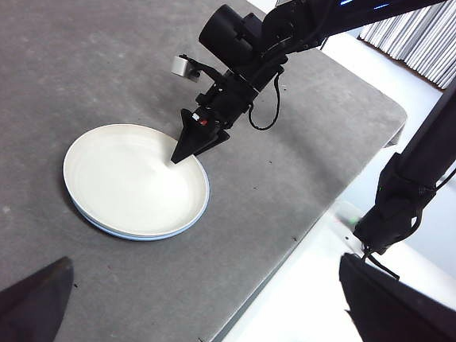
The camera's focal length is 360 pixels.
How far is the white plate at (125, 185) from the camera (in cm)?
51.2
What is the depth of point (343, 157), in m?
0.736
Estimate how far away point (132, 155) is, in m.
0.559
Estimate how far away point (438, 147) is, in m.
0.457
